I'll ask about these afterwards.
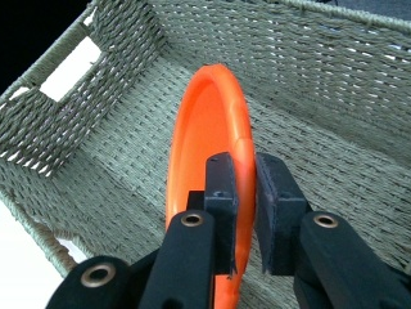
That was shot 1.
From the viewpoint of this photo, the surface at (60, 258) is 188 millimetres away.
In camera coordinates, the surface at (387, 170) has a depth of 251 millimetres.
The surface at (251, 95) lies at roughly 331 millimetres from the camera.
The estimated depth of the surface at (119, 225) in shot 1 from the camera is 315 millimetres.
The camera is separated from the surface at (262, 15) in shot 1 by 250 millimetres.
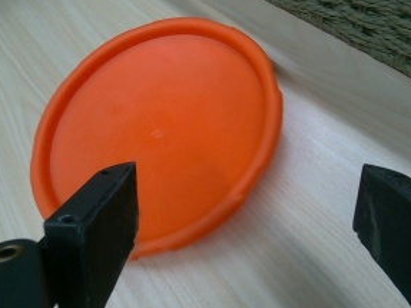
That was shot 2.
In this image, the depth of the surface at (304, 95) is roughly 177 millimetres.
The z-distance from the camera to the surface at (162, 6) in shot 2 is 251 millimetres.
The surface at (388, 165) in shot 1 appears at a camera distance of 252 millimetres.
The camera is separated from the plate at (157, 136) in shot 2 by 186 millimetres.
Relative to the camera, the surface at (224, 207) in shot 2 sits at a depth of 141 millimetres.
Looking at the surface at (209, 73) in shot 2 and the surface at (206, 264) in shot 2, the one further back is the surface at (209, 73) in shot 2.
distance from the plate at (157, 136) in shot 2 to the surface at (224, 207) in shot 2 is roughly 68 millimetres
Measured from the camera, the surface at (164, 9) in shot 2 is 248 millimetres away.
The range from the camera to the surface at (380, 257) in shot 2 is 83 millimetres.
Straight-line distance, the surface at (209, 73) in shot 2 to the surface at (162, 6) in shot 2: 102 millimetres.
